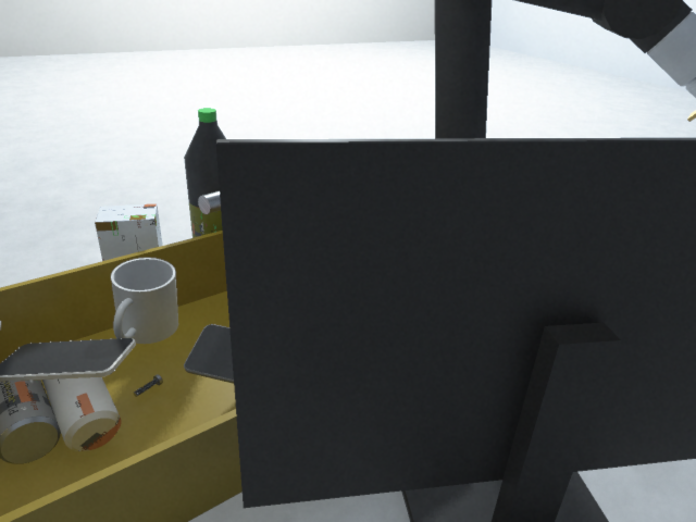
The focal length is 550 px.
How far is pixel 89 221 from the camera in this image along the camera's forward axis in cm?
121.5

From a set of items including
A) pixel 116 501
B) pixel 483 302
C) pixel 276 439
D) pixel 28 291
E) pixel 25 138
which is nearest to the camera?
pixel 483 302

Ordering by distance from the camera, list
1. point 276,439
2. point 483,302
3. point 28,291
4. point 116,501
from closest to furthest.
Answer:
point 483,302 < point 276,439 < point 116,501 < point 28,291

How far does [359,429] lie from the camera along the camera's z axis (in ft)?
1.615

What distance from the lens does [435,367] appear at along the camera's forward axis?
18.49 inches

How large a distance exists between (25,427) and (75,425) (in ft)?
0.188

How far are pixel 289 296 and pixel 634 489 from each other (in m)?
0.525

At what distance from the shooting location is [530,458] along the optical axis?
0.510m

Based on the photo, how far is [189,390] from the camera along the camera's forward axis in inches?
30.21

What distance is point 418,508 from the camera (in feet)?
2.014

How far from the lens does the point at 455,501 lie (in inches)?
24.54

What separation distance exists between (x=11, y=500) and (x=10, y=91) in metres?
2.051

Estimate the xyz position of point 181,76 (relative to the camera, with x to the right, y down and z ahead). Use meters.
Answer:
(-0.774, -0.855, 2.546)

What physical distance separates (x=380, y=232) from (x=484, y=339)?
144 mm

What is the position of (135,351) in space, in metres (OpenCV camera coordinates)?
(-0.323, 0.138, 0.835)

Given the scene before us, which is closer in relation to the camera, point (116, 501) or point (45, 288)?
point (116, 501)

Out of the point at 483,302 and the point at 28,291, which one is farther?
the point at 28,291

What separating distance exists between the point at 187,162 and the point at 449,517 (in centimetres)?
65.7

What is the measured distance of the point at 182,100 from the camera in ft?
7.110

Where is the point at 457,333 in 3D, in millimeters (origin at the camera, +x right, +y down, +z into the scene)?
(91, 60, 455)

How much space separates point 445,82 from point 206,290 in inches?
20.80

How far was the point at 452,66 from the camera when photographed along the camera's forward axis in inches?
29.16

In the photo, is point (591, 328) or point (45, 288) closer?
point (591, 328)
